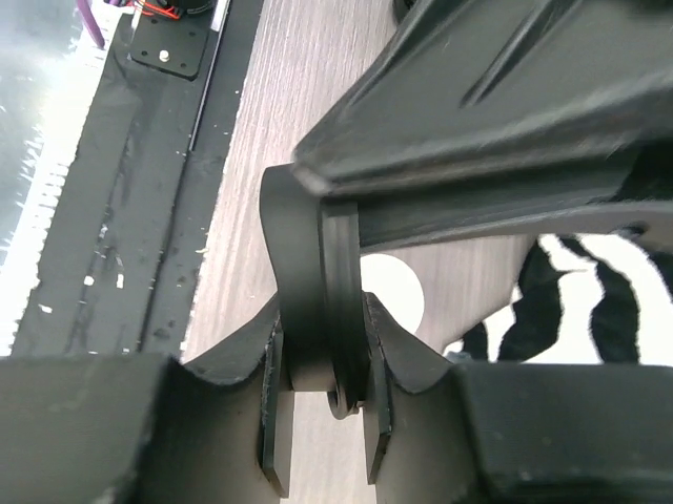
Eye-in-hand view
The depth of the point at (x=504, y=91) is 75 millimetres.
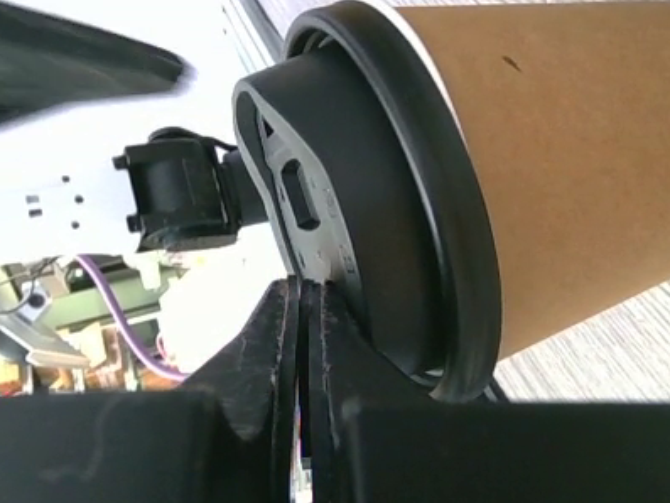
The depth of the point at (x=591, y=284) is 124 millimetres.
